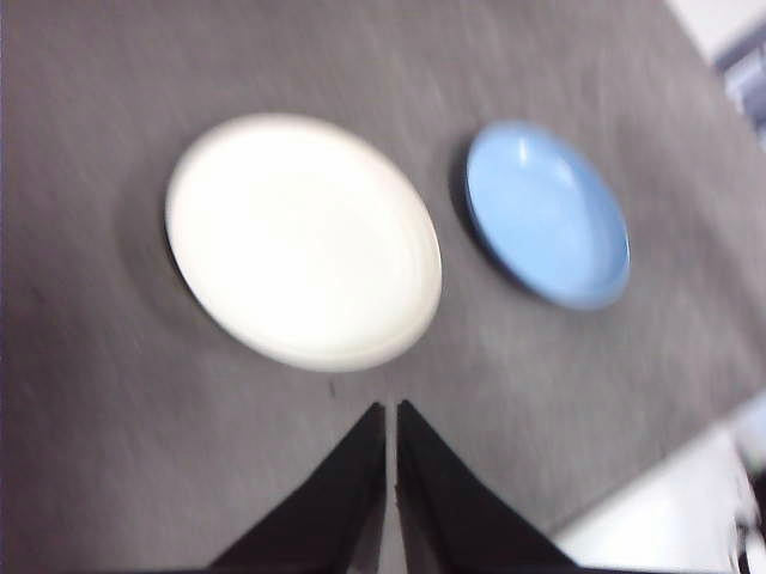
Need to know: does aligning with the white plate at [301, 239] require a leftward move of the jaws? Format: JSON
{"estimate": true}
Is the white plate still farther away than 40 cm along the line the tool tip is pointing? Format: JSON
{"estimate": false}
